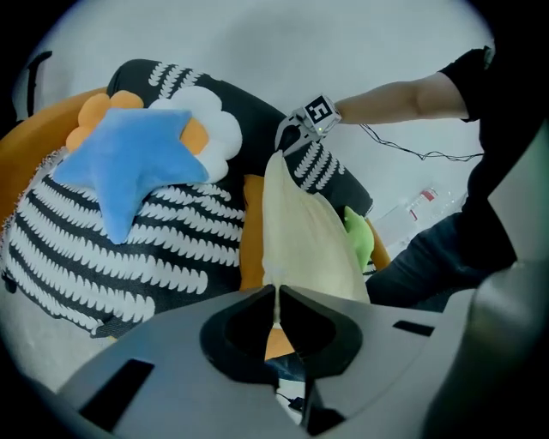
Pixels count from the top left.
depth of the spot at column 191, row 218
Answer in centimetres. No need to be exact. Answer: 26 centimetres
depth of the spot at column 202, row 243
Answer in centimetres. No need to be exact. Answer: 25 centimetres
depth of the spot at column 179, row 175
Answer in centimetres. No need to be exact. Answer: 24 centimetres
